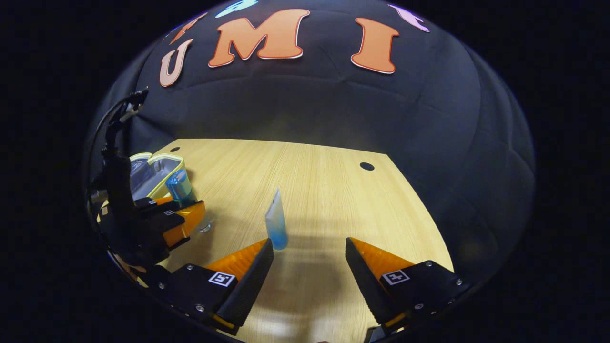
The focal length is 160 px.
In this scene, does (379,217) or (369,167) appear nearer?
(379,217)

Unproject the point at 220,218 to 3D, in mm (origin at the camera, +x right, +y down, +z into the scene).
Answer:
(-180, 101, 275)

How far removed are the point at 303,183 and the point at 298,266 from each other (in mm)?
235

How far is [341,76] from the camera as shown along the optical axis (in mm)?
387

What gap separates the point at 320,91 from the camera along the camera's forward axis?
0.43m

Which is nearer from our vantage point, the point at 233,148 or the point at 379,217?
the point at 379,217

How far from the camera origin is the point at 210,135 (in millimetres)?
599

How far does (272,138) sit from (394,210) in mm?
522

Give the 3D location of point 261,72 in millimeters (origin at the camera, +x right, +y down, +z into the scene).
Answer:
(-149, -395, 388)

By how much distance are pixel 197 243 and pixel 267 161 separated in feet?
1.12

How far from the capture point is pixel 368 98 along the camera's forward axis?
1.418 feet

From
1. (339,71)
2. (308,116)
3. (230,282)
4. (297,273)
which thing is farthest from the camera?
(308,116)

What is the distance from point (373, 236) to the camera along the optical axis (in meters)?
0.26

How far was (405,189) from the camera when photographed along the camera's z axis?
39.6 cm

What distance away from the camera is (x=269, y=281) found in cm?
18.0

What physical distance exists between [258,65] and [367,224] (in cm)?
61.3

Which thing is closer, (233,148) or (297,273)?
(297,273)

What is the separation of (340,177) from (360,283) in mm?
358

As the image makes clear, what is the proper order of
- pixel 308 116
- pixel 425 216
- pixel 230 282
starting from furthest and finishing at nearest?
pixel 308 116 → pixel 425 216 → pixel 230 282

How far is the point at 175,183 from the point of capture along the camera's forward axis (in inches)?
6.50

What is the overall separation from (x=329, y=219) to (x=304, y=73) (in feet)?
1.59

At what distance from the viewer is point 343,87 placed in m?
0.42

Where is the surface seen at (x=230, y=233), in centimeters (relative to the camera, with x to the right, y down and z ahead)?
(-14.5, 12.5, 25.0)
